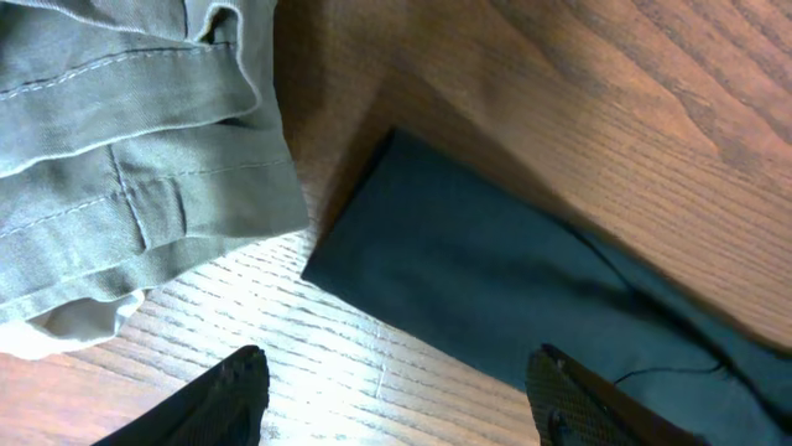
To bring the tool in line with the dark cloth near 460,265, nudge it right.
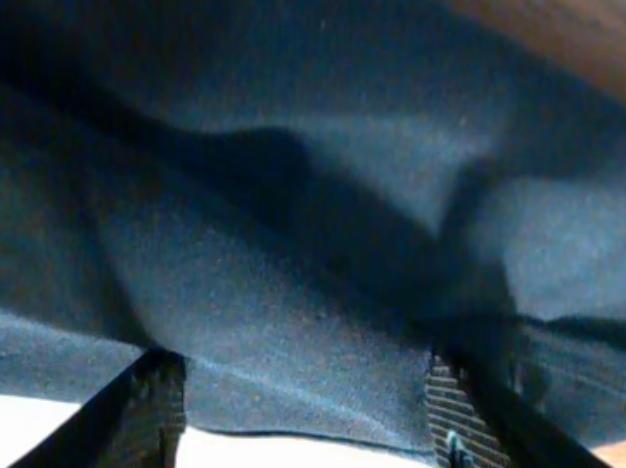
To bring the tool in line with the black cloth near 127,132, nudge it left.
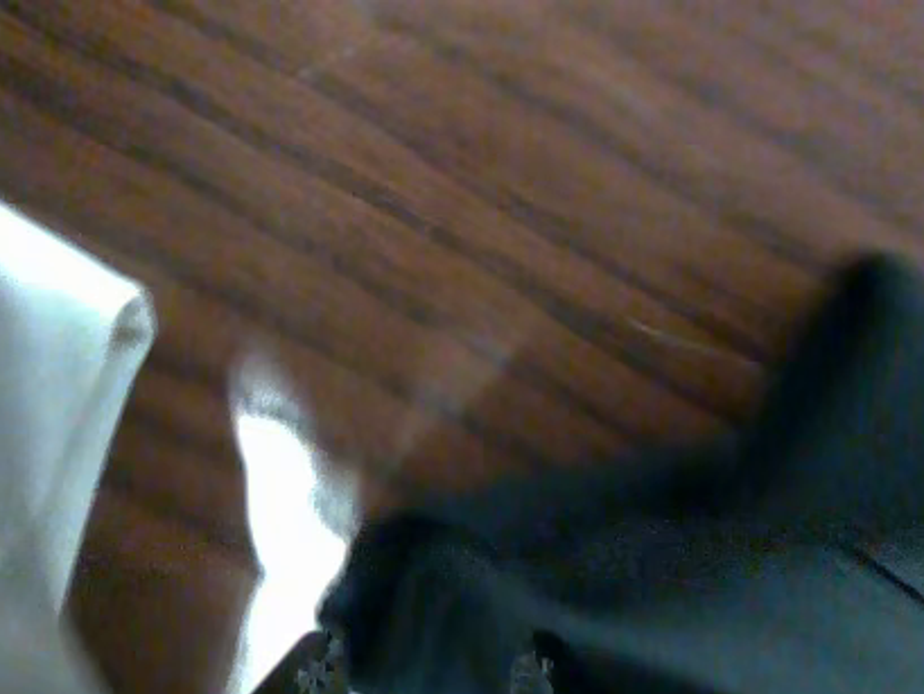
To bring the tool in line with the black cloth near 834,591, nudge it right.
